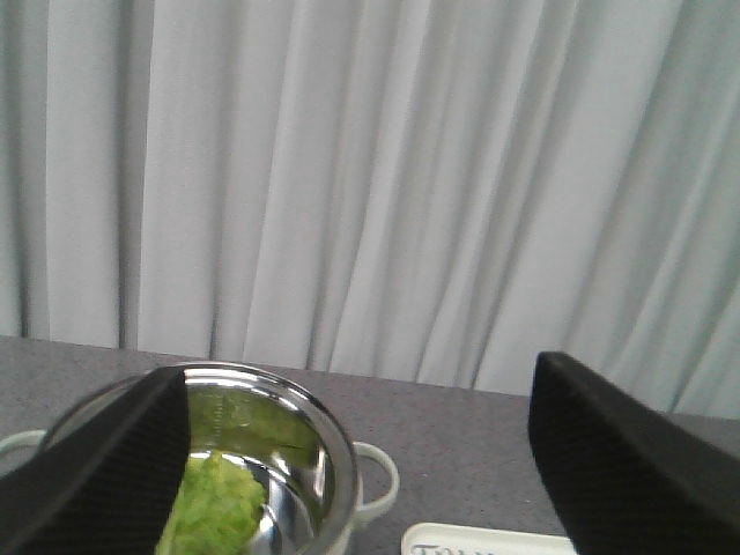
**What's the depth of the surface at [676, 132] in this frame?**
710 millimetres from the camera.

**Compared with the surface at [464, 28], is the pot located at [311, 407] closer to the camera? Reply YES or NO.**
YES.

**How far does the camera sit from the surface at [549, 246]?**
The camera is 739 millimetres from the surface at [549, 246].

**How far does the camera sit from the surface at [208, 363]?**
Somewhere near 543 millimetres.

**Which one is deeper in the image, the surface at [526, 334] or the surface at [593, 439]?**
That's the surface at [526, 334].

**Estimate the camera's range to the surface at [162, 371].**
108 millimetres, roughly.

